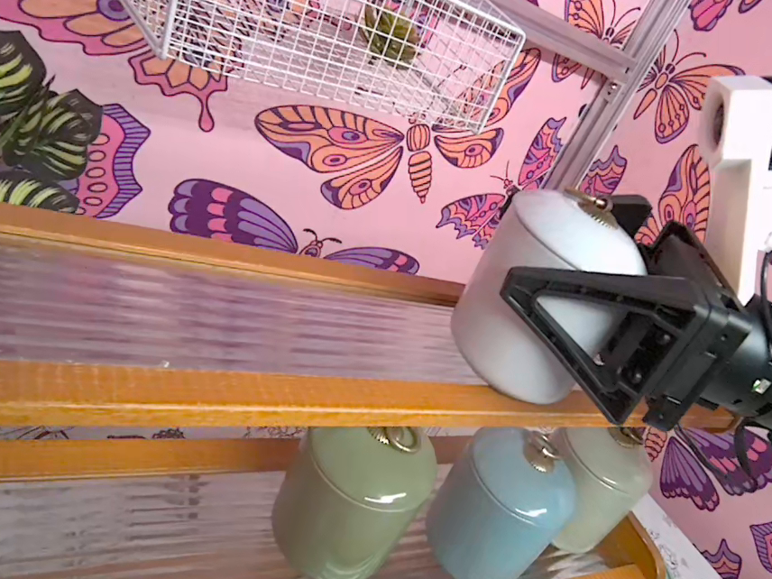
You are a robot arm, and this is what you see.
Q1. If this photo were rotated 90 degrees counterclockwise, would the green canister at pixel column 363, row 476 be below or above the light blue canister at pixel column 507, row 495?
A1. Below.

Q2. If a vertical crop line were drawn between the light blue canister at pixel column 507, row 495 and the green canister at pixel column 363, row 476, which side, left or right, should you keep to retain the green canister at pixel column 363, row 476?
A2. Left.

